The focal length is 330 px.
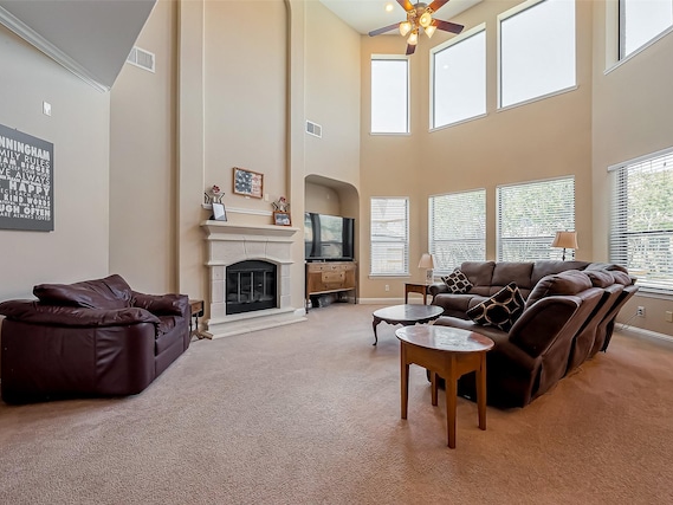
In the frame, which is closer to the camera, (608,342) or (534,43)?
(608,342)

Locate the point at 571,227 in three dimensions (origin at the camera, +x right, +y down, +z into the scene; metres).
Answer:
(3.78, -0.40, 5.30)

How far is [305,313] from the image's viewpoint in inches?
233

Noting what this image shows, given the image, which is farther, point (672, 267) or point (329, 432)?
point (672, 267)

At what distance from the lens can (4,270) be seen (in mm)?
2616

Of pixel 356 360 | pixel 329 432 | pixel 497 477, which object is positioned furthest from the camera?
pixel 356 360

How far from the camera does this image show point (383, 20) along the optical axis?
6757mm

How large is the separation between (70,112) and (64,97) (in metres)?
0.14

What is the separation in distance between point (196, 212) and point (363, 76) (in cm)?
488

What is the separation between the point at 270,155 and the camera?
547 centimetres

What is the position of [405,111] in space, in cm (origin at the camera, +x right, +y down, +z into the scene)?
(152, -311, 731)

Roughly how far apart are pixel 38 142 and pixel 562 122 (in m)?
6.89

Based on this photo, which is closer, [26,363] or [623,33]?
[26,363]

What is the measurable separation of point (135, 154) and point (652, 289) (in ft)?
21.9

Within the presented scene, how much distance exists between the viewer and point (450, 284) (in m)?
5.30

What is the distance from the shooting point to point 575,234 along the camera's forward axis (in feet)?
15.8

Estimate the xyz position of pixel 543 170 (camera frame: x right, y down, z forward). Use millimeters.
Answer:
(3496, -1378, 5567)

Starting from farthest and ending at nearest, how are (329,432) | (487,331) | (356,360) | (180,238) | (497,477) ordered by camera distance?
(180,238), (356,360), (487,331), (329,432), (497,477)

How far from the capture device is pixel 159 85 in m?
4.25

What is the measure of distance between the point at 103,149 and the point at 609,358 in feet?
19.4

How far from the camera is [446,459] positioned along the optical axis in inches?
69.7

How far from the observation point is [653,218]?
4.20 metres

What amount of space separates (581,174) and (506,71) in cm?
242
